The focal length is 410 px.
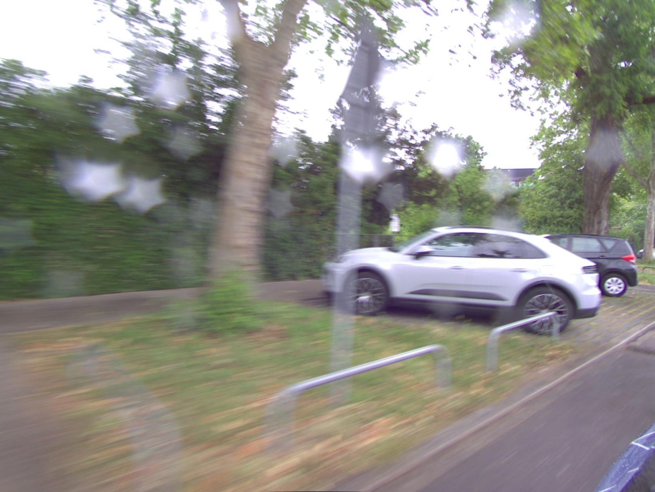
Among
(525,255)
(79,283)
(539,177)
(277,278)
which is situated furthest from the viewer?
(539,177)

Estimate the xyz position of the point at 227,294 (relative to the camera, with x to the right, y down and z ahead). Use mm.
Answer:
(-1295, 597, 5220)

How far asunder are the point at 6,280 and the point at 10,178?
1.72 m

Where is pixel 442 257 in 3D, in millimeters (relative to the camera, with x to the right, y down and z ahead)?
(1944, 189, 6906)

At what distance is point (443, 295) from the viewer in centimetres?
687

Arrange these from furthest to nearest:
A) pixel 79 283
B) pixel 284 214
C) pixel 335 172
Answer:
pixel 335 172, pixel 284 214, pixel 79 283

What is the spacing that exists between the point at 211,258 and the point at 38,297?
12.5ft

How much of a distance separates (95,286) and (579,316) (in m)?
8.62

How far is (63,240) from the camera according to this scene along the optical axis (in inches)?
289

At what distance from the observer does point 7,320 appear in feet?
18.3

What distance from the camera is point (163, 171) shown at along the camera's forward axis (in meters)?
8.58

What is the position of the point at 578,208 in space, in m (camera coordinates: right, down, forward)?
(15.01, -2.15, 24.63)

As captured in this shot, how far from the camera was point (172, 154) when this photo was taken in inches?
335

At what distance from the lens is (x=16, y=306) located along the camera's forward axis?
21.3ft

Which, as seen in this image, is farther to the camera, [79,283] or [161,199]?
[161,199]

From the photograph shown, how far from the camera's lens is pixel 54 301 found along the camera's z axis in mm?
7037

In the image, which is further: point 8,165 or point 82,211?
point 82,211

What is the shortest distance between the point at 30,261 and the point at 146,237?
2006mm

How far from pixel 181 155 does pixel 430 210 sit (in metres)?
10.8

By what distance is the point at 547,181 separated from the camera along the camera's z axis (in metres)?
26.9

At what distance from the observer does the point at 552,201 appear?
2552 centimetres

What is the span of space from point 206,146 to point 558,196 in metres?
24.5
